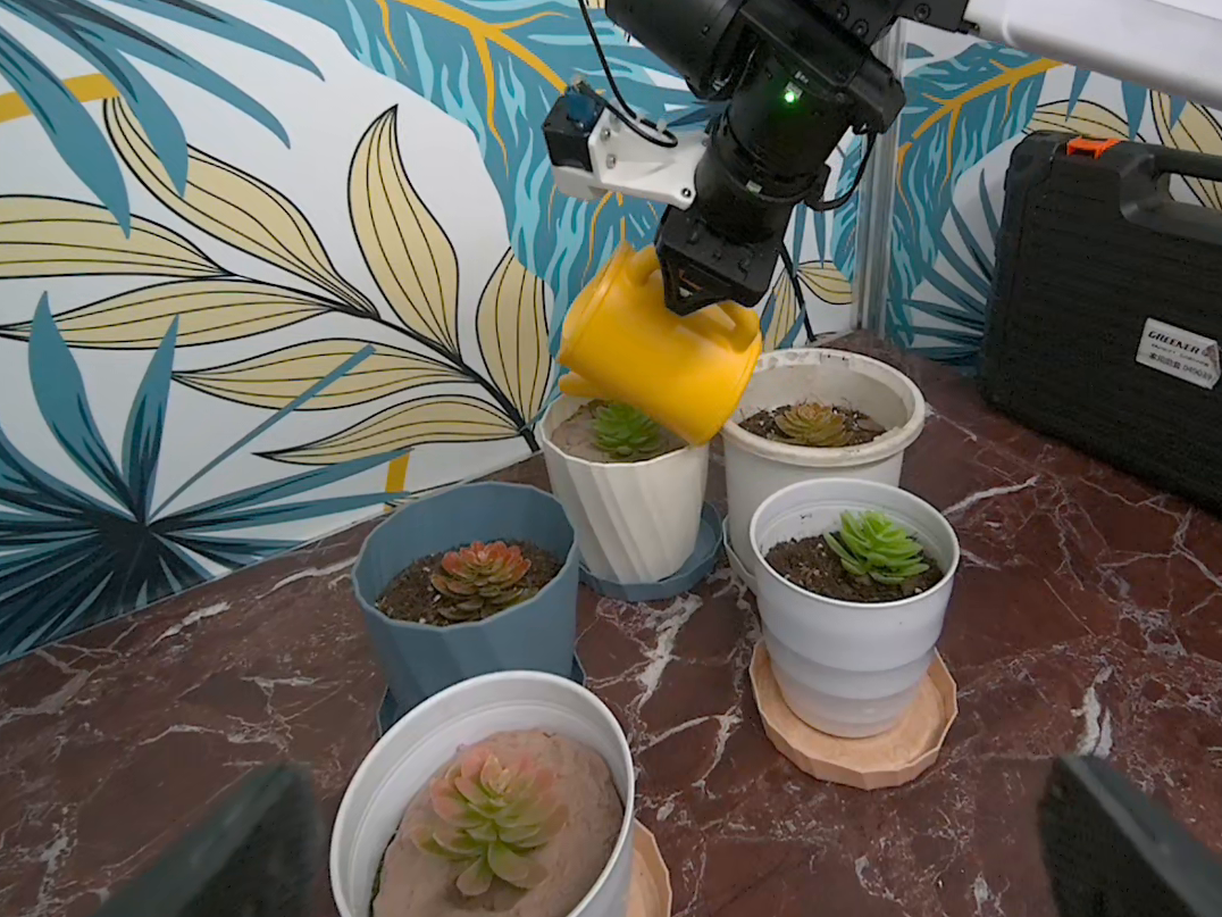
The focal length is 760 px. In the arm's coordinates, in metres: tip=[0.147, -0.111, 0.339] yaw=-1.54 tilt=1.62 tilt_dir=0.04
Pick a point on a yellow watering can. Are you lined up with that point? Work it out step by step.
Yellow watering can: pixel (658, 368)
Going straight down, the gripper lands: below the image
Offset right in the image: about -0.015 m
Offset up in the image: about 0.400 m
Image right, in the arm's axes = (cos(yaw), sin(yaw)) = (cos(-1.54), sin(-1.54)) = (0.031, -1.000)
Image up, in the arm's axes = (-sin(yaw), cos(yaw)) = (1.000, 0.031)
Move = offset right * image right + offset up * image up = -0.015 * (0.031, -1.000) + 0.400 * (1.000, 0.031) = (0.400, 0.027) m
New position = tip + move = (0.147, -0.111) + (0.400, 0.027) = (0.547, -0.084) m
Distance to move = sqrt(0.400^2 + 0.027^2) = 0.401 m
Lined up (within 0.02 m)? 0.401 >= 0.02, so no
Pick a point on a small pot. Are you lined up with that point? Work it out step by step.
Small pot: pixel (856, 622)
Going straight down, the gripper lands: below the image
Offset right in the image: about 0.101 m
Offset up in the image: about 0.273 m
Image right, in the arm's axes = (cos(yaw), sin(yaw)) = (cos(-1.54), sin(-1.54)) = (0.031, -1.000)
Image up, in the arm's axes = (-sin(yaw), cos(yaw)) = (1.000, 0.031)
Move = offset right * image right + offset up * image up = 0.101 * (0.031, -1.000) + 0.273 * (1.000, 0.031) = (0.276, -0.093) m
New position = tip + move = (0.147, -0.111) + (0.276, -0.093) = (0.423, -0.204) m
Distance to move = sqrt(0.276^2 + (-0.093)^2) = 0.291 m
Lined up (within 0.02 m)? 0.291 >= 0.02, so no
